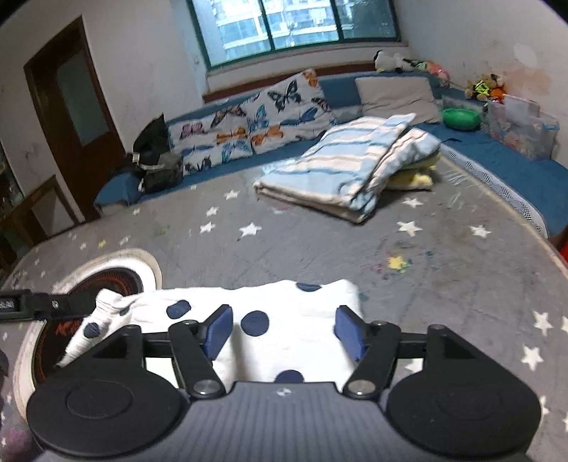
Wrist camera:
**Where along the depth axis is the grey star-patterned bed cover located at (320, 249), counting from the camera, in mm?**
275

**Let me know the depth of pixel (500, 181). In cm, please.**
78

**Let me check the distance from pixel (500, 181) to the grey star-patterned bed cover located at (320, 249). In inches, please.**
40

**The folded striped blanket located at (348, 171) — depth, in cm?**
29

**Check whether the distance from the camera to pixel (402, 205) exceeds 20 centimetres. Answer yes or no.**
Yes

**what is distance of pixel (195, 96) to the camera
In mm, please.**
1742

